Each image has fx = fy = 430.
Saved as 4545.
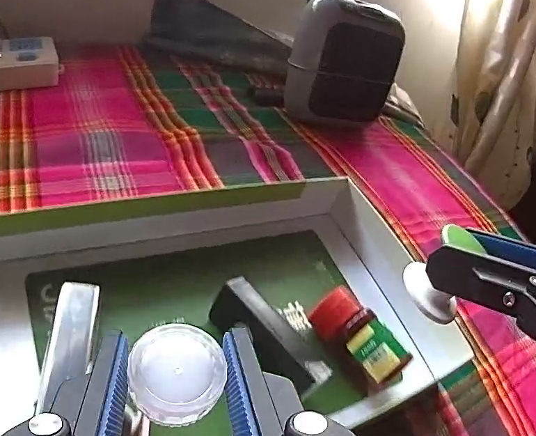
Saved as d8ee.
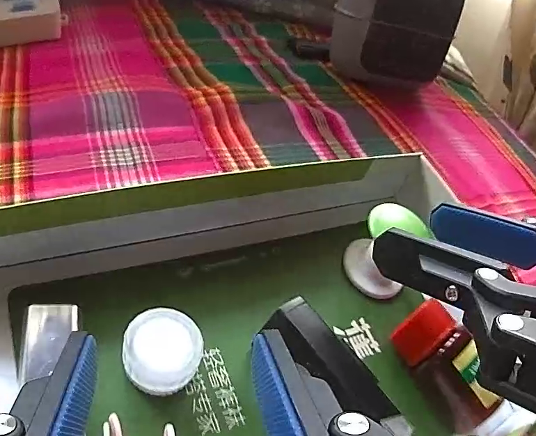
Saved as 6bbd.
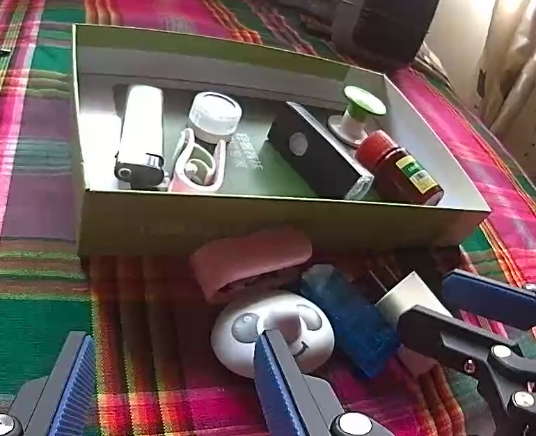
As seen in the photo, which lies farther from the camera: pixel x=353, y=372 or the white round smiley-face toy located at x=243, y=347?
pixel x=353, y=372

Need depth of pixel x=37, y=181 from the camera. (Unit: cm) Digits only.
17.1

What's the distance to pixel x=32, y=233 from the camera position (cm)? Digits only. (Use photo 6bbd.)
15.2

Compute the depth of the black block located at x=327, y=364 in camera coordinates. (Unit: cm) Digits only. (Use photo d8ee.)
13.8

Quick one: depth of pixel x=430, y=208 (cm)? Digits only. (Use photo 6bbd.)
21.5

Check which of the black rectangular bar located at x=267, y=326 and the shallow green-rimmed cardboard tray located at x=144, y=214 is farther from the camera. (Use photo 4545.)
shallow green-rimmed cardboard tray

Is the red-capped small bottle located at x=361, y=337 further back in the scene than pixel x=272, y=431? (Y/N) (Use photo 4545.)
Y

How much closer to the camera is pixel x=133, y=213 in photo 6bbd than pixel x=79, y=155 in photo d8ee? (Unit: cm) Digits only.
6.3

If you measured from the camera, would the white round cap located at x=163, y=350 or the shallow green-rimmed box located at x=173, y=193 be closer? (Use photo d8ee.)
white round cap

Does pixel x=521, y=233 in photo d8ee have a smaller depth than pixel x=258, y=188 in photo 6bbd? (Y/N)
Y

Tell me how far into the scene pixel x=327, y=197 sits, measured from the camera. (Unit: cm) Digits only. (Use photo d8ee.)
21.5

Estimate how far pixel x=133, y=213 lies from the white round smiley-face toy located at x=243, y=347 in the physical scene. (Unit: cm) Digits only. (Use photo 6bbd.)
6.0

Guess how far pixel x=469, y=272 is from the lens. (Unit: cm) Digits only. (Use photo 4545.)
15.5

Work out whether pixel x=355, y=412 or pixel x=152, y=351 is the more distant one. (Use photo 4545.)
pixel x=355, y=412

